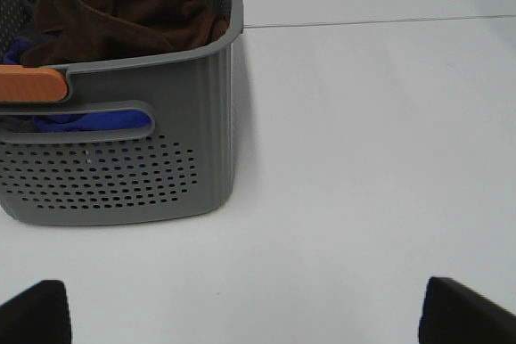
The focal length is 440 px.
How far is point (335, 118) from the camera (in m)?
0.547
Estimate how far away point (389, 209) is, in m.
0.451
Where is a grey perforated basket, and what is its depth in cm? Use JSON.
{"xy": [113, 174], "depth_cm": 37.3}
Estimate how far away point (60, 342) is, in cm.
11.4
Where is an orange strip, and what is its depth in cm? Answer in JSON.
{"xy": [12, 82], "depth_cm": 28.4}
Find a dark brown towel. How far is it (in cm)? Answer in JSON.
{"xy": [126, 27], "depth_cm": 42.9}
